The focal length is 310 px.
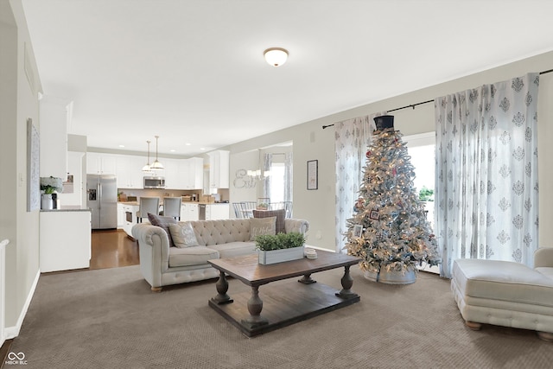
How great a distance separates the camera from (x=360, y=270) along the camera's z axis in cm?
455

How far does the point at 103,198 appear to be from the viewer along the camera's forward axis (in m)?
9.47

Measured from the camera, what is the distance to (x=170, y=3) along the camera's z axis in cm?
253

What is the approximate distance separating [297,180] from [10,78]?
512 cm

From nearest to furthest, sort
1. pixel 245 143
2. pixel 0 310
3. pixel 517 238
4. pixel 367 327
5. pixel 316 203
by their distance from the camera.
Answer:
pixel 0 310
pixel 367 327
pixel 517 238
pixel 316 203
pixel 245 143

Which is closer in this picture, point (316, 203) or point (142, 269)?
point (142, 269)

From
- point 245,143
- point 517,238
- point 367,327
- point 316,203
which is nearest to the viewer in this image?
point 367,327

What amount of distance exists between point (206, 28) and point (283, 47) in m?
0.84

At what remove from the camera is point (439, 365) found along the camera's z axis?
2.09 metres

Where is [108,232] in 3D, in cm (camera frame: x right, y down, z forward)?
(-488, 141, 897)

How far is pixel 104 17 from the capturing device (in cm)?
273

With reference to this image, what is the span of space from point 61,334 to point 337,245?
4.24 meters

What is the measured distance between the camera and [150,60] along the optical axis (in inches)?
142

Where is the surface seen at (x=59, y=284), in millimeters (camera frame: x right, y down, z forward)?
(-2732, 1260, 3881)

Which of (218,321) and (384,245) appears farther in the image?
(384,245)

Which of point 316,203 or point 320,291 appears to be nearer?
point 320,291

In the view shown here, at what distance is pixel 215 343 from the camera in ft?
7.77

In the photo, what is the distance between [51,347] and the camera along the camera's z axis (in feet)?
7.48

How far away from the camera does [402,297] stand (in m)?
3.42

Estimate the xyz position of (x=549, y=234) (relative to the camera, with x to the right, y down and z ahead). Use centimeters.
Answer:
(297, 54, 335)

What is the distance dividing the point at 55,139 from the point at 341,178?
4.63 meters

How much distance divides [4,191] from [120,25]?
173cm

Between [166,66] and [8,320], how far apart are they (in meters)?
2.96
